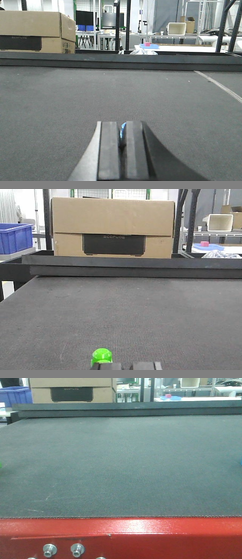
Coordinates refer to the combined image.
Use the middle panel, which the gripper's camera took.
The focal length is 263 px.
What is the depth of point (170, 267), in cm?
102.0
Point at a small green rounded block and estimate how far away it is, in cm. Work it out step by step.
Location: (102, 356)
Opposite edges: (91, 357), (111, 354)
Apparent size = √((111 - 91)² + (357 - 354)²) = 20 px
True size ≈ 2.9 cm
Depth = focal length · true size / apparent size = 263 · 2.9 / 20 = 38.1 cm
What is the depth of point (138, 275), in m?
1.03
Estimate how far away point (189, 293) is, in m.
0.82
